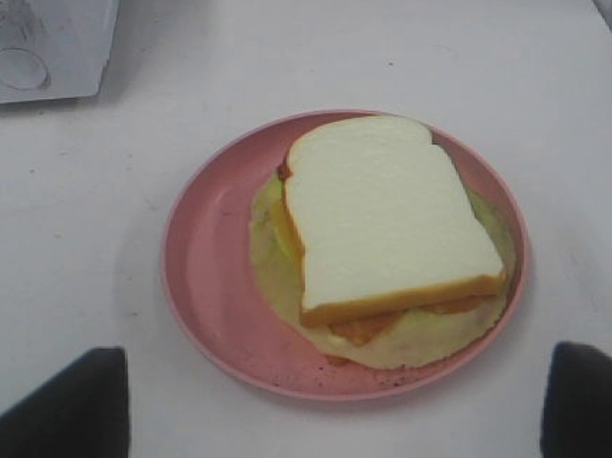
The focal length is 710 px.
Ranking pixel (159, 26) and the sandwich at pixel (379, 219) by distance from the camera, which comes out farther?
pixel (159, 26)
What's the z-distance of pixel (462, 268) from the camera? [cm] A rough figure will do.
approximately 37 centimetres
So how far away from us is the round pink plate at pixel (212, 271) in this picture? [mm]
approximately 429 millimetres
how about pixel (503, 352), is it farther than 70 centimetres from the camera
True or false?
false
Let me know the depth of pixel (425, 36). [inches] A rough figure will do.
approximately 22 inches
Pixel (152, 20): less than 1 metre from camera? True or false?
true
